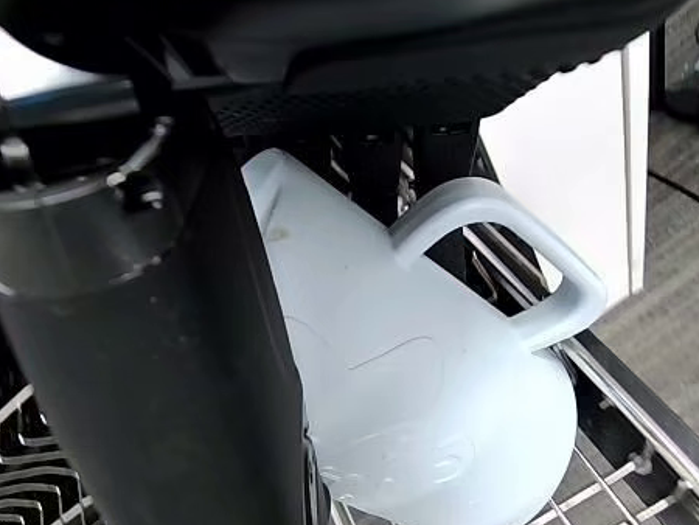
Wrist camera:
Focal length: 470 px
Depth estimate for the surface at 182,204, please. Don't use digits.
Two inches

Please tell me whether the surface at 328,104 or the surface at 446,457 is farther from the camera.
The surface at 446,457

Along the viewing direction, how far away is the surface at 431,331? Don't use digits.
Four inches

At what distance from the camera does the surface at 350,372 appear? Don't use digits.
Four inches

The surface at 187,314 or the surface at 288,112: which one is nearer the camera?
The surface at 187,314

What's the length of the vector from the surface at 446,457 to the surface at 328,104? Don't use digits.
Three inches

